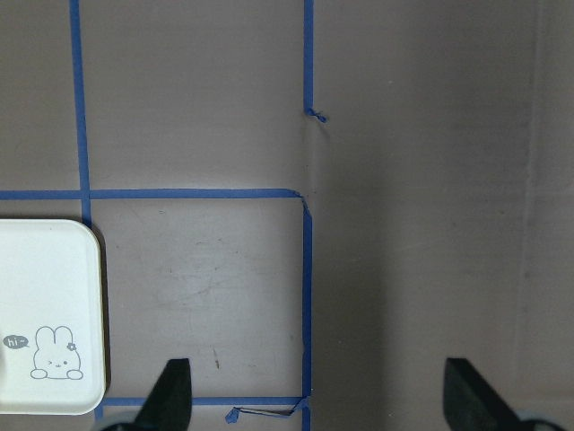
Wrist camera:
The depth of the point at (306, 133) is 444 millimetres.
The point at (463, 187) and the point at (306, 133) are 180 millimetres apart.
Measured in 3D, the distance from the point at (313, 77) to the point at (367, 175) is 118 millimetres.
